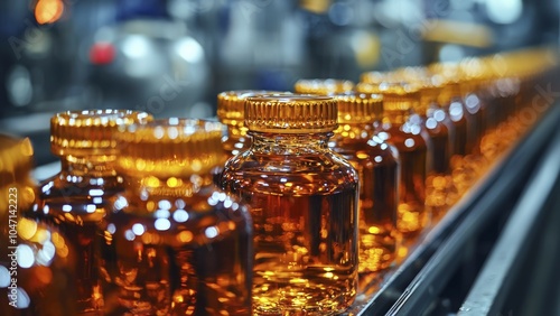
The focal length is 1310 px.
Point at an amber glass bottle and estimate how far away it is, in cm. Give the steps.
Location: (370, 176)
Opposite edges: (358, 93), (383, 268)
Span in pixels = sqrt((383 - 358)^2 + (268 - 93)^2) = 177 px
Real span ≈ 9.4 cm
Depth = focal length * real span / span in pixels = 1310 * 9.4 / 177 = 69.6 cm
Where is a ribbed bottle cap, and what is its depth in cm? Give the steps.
Location: (170, 148)
Opposite edges: (120, 152), (221, 143)
Span in pixels = sqrt((221 - 120)^2 + (152 - 143)^2) = 101 px
Real span ≈ 3.9 cm
Depth = focal length * real span / span in pixels = 1310 * 3.9 / 101 = 50.6 cm
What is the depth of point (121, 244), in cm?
50.5
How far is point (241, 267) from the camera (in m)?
0.521
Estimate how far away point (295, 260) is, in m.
0.602
